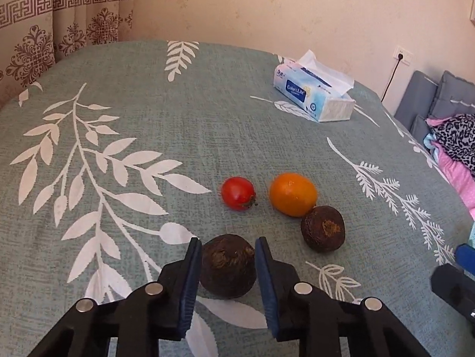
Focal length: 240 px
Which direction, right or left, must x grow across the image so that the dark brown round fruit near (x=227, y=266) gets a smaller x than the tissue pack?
right
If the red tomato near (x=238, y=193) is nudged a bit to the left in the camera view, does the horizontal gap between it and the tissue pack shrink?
no
